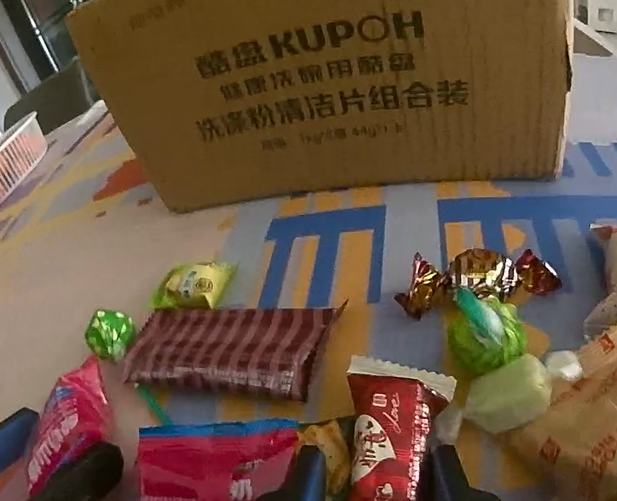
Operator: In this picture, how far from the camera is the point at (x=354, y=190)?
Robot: roughly 22.5 centimeters
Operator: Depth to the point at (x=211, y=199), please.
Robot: roughly 25.0 centimeters
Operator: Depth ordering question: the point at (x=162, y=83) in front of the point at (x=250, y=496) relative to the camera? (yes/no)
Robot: no
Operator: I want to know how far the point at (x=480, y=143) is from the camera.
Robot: roughly 18.4 centimeters
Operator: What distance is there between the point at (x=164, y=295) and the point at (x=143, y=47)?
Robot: roughly 12.2 centimeters
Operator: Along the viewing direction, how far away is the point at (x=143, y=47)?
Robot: roughly 17.9 centimeters
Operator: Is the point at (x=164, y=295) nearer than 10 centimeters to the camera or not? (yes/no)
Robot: no
